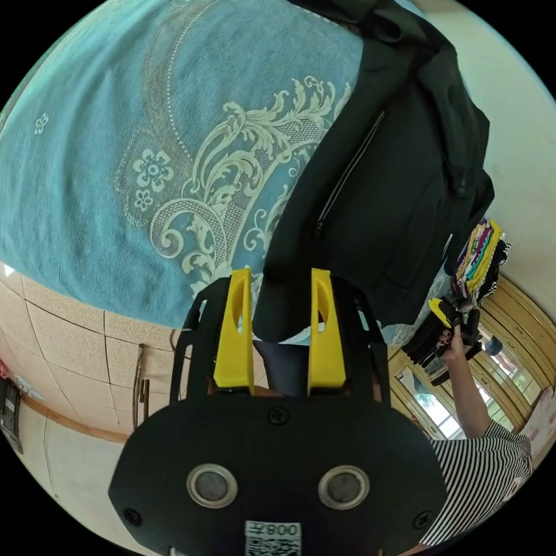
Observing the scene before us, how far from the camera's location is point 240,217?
19.3 cm

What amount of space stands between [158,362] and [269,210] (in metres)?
1.229

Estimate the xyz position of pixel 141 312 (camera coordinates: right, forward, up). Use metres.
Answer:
(-0.175, 0.195, -0.044)

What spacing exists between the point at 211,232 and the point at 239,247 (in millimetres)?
38

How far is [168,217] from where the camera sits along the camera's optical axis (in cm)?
16.0

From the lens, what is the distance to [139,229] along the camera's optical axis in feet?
0.492

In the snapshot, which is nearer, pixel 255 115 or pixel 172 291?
pixel 255 115

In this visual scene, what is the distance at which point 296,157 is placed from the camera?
0.596ft

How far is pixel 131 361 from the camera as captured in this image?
0.867 metres

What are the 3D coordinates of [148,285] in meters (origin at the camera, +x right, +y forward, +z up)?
(-0.152, 0.184, -0.009)

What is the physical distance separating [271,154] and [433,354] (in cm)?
122.8

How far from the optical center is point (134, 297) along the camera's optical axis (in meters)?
0.182

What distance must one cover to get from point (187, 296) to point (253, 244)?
105 millimetres

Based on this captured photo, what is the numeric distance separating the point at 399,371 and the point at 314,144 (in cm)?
199.6

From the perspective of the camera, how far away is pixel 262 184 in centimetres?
18.4

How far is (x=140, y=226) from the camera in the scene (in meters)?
0.149

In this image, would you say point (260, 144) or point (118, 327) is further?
point (118, 327)

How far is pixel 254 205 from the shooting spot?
0.634 feet

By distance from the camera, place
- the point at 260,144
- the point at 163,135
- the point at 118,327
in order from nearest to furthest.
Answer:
the point at 163,135
the point at 260,144
the point at 118,327

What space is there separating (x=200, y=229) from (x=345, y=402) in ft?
0.629

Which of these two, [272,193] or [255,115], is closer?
[255,115]

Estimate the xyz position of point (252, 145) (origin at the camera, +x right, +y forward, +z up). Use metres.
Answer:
(-0.026, 0.157, 0.134)

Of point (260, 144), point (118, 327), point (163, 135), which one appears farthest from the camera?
point (118, 327)
